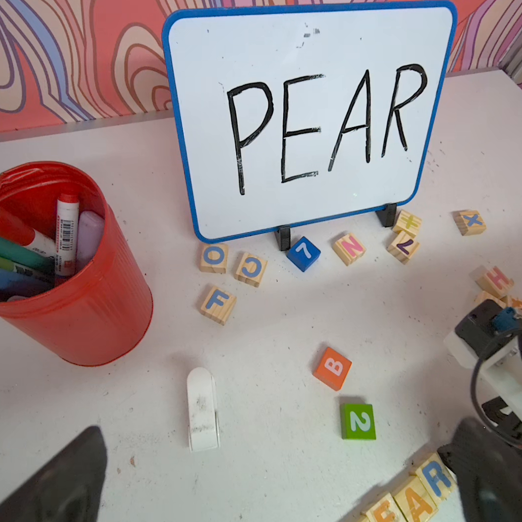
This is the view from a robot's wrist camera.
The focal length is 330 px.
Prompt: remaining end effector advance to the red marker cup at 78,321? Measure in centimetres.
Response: around 13.3 centimetres

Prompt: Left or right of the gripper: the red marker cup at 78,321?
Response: left

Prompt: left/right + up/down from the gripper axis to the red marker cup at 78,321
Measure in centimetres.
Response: 13.6 centimetres left / 5.9 centimetres down

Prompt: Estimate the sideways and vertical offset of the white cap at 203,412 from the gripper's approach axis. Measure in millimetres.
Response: 53 millimetres left / 154 millimetres down

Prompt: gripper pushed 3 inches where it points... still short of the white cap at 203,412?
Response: yep

